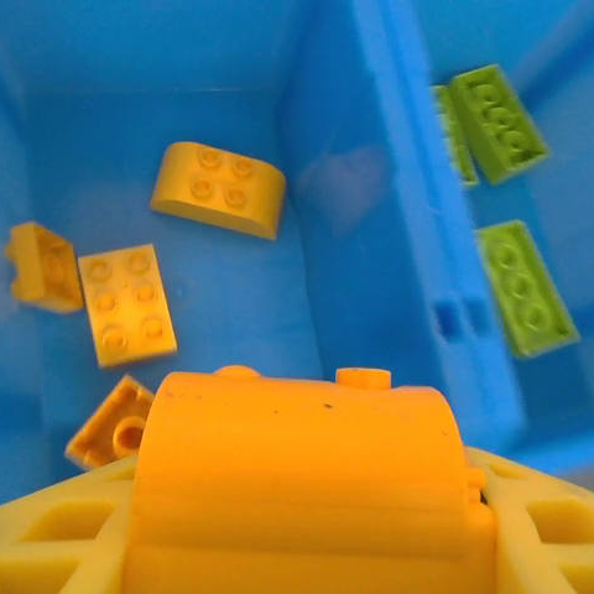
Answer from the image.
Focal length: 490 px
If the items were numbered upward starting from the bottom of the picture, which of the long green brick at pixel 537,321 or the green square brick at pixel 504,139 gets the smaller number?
The long green brick.

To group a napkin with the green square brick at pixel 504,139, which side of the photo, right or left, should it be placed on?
Right.

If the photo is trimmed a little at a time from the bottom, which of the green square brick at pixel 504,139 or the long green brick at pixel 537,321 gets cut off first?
The long green brick.

